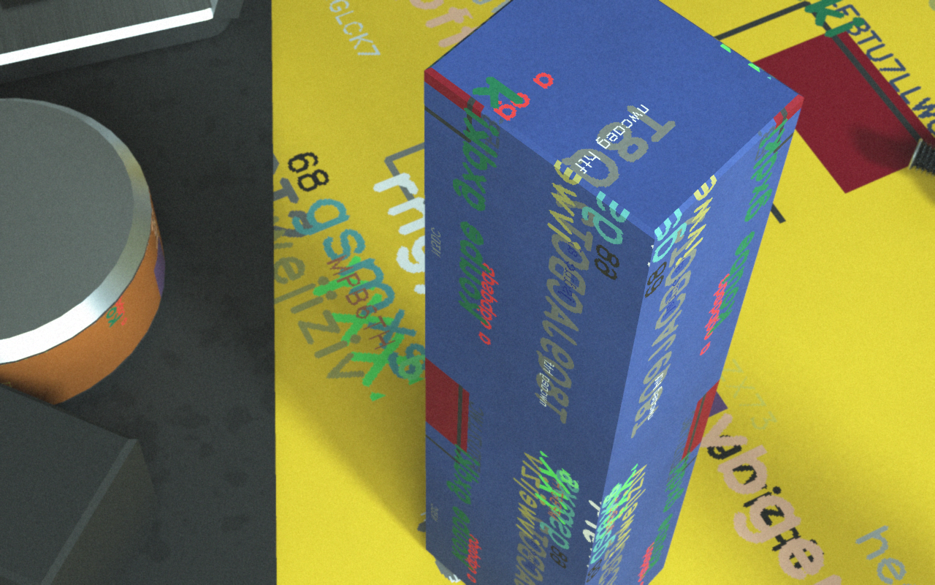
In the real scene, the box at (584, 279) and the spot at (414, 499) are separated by 172 mm, point to point.
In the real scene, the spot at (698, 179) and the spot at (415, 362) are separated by 208 mm, point to point.
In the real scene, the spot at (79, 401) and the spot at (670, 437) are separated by 178 mm, point to point.
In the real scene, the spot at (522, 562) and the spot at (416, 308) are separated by 105 mm, point to point.
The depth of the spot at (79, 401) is 440 mm.
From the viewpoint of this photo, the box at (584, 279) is 270 mm away.
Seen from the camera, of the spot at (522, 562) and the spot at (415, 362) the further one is the spot at (415, 362).
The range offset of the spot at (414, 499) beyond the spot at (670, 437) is 94 mm.
